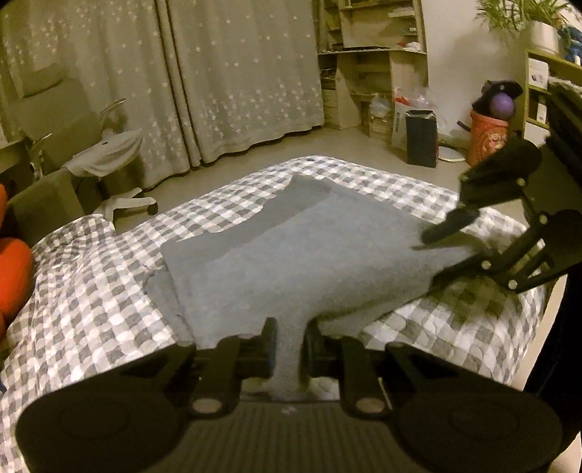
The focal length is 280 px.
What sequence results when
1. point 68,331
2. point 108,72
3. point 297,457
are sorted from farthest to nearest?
point 108,72 > point 68,331 > point 297,457

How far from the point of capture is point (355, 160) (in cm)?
170.7

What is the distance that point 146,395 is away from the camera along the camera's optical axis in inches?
2.17

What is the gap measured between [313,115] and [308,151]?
557mm

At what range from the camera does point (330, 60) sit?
2131mm

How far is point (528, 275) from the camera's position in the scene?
0.15 meters

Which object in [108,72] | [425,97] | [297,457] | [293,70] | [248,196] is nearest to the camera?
[297,457]

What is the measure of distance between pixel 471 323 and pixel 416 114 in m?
1.60

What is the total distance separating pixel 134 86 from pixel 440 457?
79.85 inches

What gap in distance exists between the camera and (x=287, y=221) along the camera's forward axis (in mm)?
334

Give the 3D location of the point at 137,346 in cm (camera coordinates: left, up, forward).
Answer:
(14.9, -10.3, 22.6)

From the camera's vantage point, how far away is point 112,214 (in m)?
1.33

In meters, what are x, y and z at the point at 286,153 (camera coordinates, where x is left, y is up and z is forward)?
(0.032, 0.590, 1.943)

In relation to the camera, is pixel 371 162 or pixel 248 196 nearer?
pixel 248 196

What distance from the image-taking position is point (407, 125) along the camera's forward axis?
1.44m

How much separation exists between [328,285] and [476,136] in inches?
66.34

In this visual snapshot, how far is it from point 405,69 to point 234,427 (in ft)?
7.20

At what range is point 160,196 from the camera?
163.9cm

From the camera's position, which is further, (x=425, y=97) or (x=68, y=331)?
(x=425, y=97)

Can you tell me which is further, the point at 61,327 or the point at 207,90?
the point at 207,90

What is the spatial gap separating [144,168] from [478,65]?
7.648 ft

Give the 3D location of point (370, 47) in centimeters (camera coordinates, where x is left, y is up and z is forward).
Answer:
(-63.3, 153.1, 180.9)

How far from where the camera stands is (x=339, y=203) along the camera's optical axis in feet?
1.16
